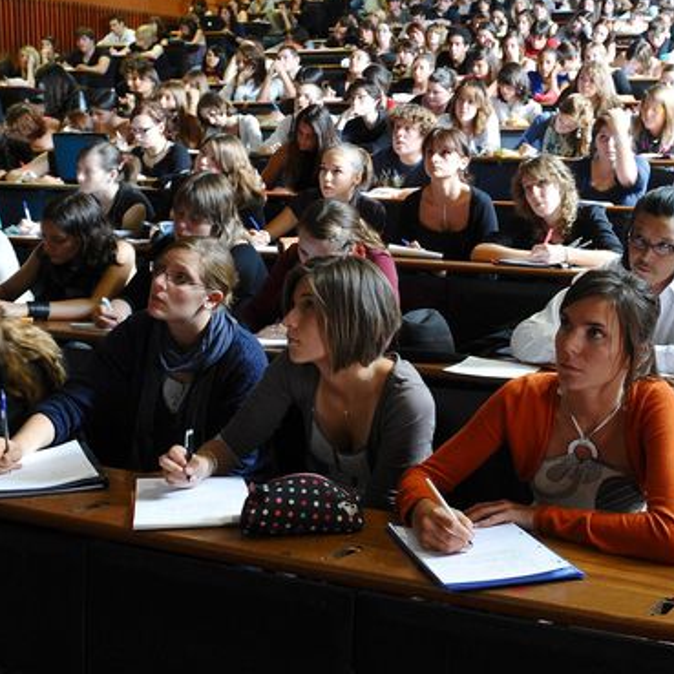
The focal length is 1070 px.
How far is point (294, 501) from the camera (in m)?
1.70
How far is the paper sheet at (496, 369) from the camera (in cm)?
270.5
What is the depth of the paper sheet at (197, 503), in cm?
184.1
